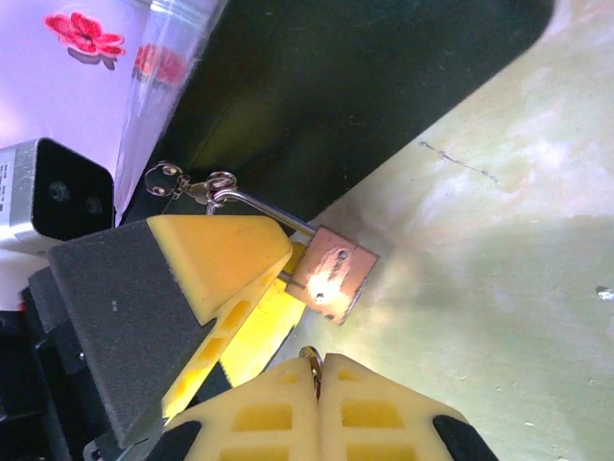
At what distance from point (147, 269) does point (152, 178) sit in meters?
0.06

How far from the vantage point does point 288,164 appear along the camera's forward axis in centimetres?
15.1

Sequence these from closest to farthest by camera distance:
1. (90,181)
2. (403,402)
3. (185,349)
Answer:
(403,402)
(185,349)
(90,181)

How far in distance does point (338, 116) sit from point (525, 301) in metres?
0.08

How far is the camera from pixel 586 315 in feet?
0.29

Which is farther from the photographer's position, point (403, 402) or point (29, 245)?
point (29, 245)

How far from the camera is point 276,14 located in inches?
3.66

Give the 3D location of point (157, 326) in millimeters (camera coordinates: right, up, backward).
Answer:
(-38, -24, -92)

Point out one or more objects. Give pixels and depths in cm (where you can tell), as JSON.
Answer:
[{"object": "metal clasp", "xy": [173, 180], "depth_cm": 14.3}, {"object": "padlock", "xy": [331, 279], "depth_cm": 13.7}, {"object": "key", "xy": [309, 356]}]

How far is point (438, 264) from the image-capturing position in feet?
0.41

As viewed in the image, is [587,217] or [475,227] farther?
[475,227]

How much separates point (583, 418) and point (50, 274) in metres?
0.15

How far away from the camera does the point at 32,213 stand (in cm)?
13.3

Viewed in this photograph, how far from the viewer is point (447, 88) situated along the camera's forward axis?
124mm

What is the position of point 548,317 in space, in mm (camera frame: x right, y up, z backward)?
(62, -22, -96)

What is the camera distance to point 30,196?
0.14 metres

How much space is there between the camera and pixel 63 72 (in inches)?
24.30

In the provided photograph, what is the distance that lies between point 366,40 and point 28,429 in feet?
0.46
